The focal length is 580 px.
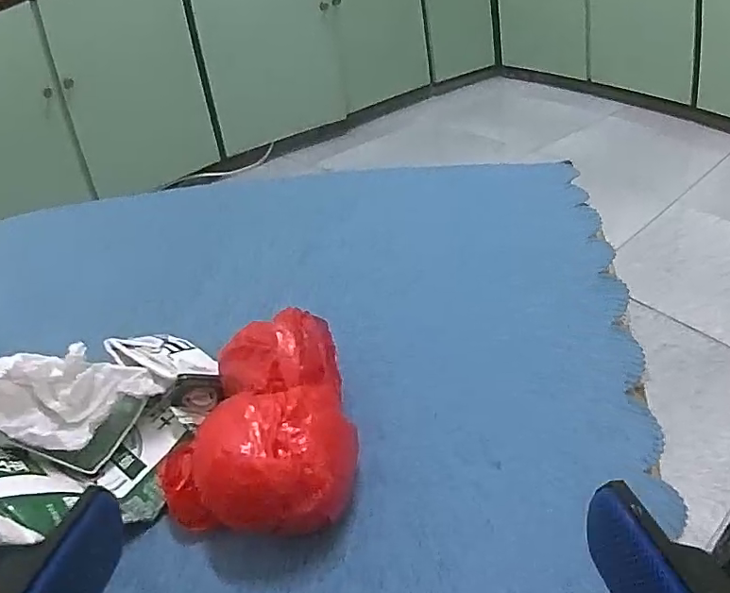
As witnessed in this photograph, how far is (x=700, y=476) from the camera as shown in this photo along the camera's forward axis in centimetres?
71.4

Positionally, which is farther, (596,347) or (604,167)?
(604,167)

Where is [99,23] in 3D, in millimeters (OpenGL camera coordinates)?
(-733, 771, -1367)

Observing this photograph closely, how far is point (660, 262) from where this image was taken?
114.6 centimetres

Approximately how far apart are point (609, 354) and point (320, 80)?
1.866 m

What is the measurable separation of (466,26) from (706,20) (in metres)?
1.008

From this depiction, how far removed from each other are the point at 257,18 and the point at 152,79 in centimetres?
39.1

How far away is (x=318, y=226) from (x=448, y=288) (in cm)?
10.5

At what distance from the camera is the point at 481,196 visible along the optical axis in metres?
0.348

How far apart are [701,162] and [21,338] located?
1810 mm

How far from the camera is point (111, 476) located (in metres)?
0.194

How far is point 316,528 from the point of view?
16.8cm

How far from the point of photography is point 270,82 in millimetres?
1787

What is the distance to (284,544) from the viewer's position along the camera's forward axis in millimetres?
174

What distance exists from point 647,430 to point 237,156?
1.803m

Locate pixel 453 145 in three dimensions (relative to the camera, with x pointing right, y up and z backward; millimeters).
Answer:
(285, 484, -1807)

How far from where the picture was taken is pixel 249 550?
17.3 centimetres

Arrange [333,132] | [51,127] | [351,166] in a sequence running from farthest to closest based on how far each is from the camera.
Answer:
1. [333,132]
2. [351,166]
3. [51,127]

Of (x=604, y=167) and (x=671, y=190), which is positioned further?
(x=604, y=167)

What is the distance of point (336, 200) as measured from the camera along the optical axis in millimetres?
371

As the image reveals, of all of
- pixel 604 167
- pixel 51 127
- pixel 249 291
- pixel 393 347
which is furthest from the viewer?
pixel 604 167

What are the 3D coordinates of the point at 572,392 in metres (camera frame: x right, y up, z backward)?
(0.078, -0.036, -0.207)

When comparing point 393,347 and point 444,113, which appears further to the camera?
point 444,113
